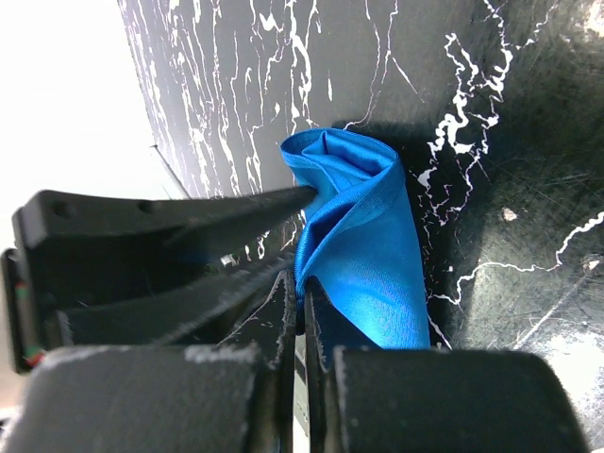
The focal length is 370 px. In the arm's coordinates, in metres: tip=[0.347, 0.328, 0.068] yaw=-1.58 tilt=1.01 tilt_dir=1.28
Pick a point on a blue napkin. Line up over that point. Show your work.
Blue napkin: at (360, 245)
Where the gripper would land: (335, 262)
Offset right in the image ≈ 0.005 m
Offset up in the image ≈ 0.008 m
Image right, in the arm's axes = (cos(yaw), sin(yaw)) = (cos(-1.58), sin(-1.58)) = (-0.009, -1.000)
Image up, in the arm's axes = (-sin(yaw), cos(yaw)) = (1.000, -0.009)
Move = offset right × image right + offset up × image up = 0.005 × (-0.009, -1.000) + 0.008 × (1.000, -0.009) = (0.008, -0.005) m
Target = tip + move = (0.347, 0.328) + (0.008, -0.005) = (0.355, 0.323) m
Distance to move = √(0.008² + (-0.005)²) = 0.009 m
Already lined up (within 0.02 m)? 0.009 < 0.02, so yes
